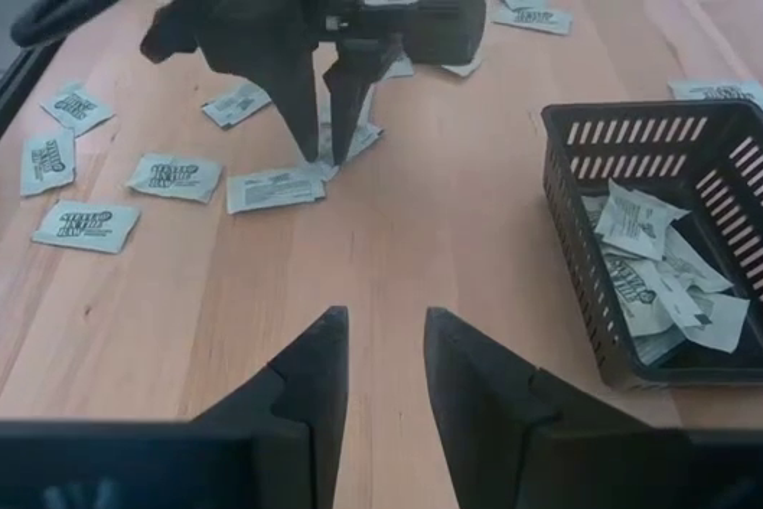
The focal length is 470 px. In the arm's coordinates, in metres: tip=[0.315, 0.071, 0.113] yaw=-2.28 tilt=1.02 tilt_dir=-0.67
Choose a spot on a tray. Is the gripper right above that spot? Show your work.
Tray: pixel (615, 326)
Spot straight below the gripper: (385, 473)
Error right in the picture: about 0.096 m
Error up in the picture: about 0.043 m
Picture right, in the arm's axes = (cos(yaw), sin(yaw)) = (cos(-2.28), sin(-2.28)) = (-0.651, -0.759)
Picture up, in the arm's axes = (-sin(yaw), cos(yaw)) = (0.759, -0.651)
Move = error right * picture right + error up * picture up = 0.096 * (-0.651, -0.759) + 0.043 * (0.759, -0.651) = (-0.030, -0.101) m
Goal = tip + move = (0.315, 0.071) + (-0.030, -0.101) = (0.285, -0.030) m
Distance to move = sqrt((-0.030)^2 + (-0.101)^2) = 0.105 m
Lined up (within 0.02 m)? 0.105 >= 0.02, so no
